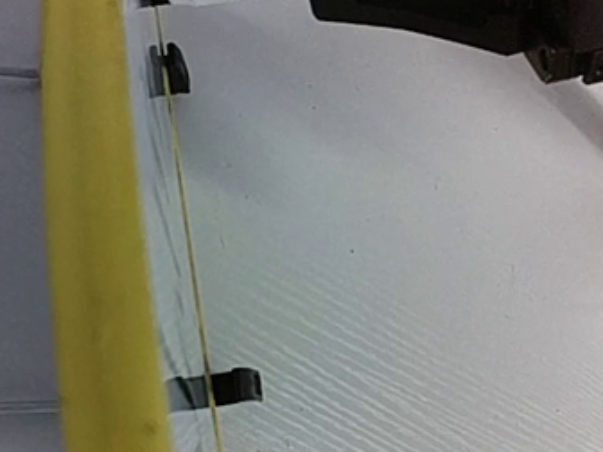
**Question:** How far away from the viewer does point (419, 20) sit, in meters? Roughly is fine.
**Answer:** 0.21 meters.

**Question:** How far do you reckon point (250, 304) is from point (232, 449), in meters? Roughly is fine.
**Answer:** 0.07 meters.

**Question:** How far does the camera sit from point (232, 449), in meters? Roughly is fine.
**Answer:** 0.24 meters.

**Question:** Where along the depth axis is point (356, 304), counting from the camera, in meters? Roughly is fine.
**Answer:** 0.30 meters.

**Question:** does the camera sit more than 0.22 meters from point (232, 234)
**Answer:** Yes.

